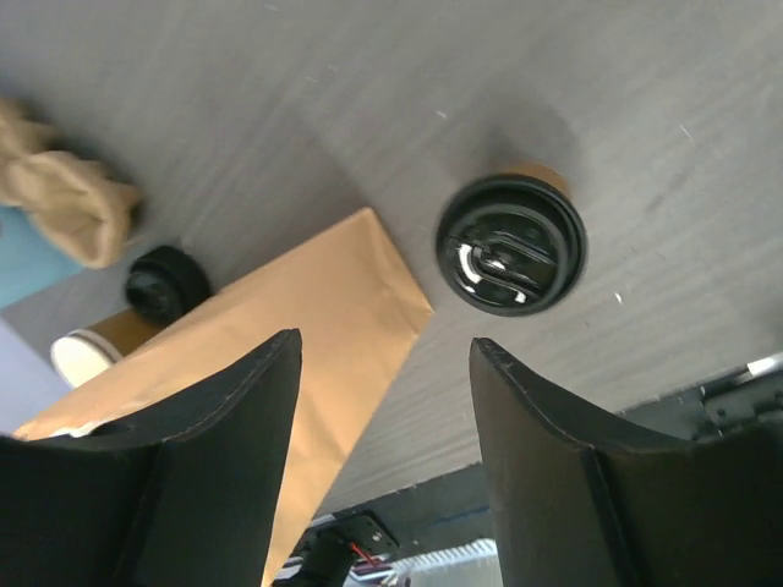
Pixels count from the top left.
- required lateral move for the loose-looking round black lid at (512,239): right
- the loose-looking round black lid at (512,239) ahead of fingertips along the tool axis (centimeters): 11.1
- the paper bag at (344,287) left-right relation to gripper: left
- the paper bag at (344,287) forward offset from fingertips along the tool axis (centimeters): 14.2
